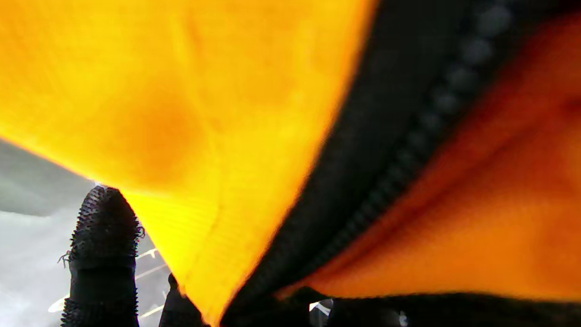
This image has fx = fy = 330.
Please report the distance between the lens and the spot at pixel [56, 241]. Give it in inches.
18.9 in

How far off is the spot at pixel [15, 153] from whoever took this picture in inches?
16.8 in

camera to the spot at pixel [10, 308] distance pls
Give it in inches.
17.7 in

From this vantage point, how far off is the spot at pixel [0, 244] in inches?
16.7 in

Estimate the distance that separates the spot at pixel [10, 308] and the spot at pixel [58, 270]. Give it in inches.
3.2 in

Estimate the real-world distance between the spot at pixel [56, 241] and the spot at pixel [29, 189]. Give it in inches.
3.7 in

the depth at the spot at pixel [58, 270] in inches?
19.4 in

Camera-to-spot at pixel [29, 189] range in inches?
17.4 in

